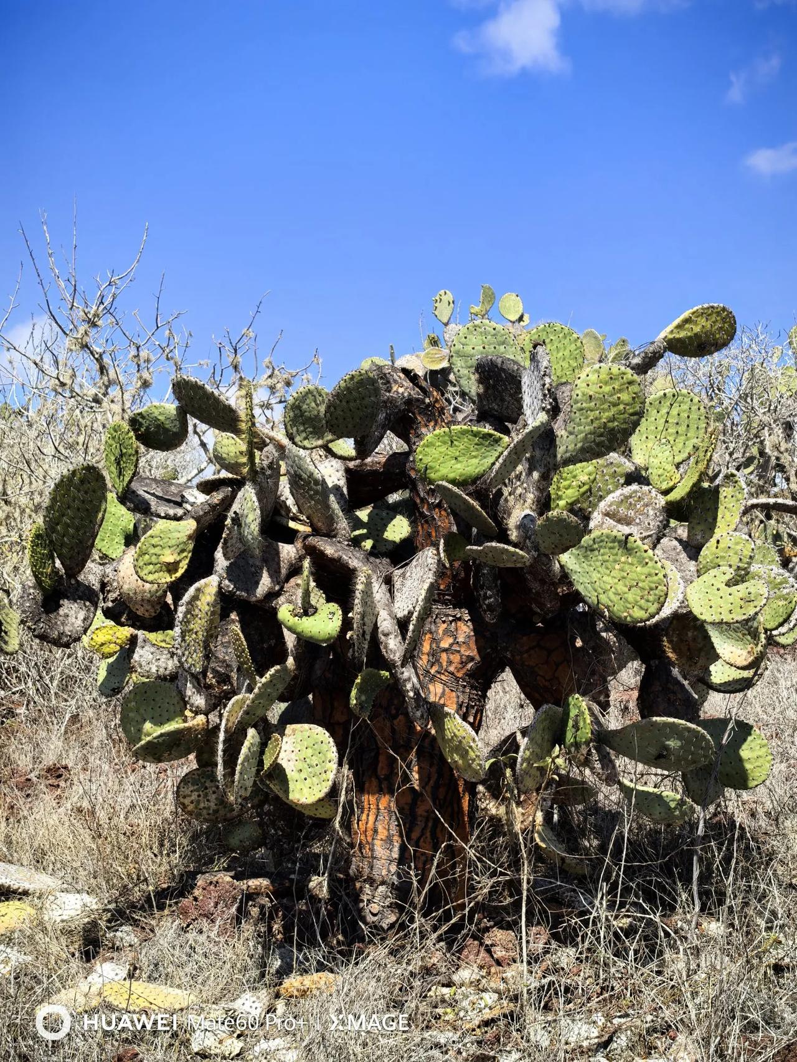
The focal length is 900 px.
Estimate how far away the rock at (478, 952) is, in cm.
258.2
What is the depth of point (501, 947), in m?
2.611
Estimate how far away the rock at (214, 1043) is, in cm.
213.1
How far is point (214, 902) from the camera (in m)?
2.855
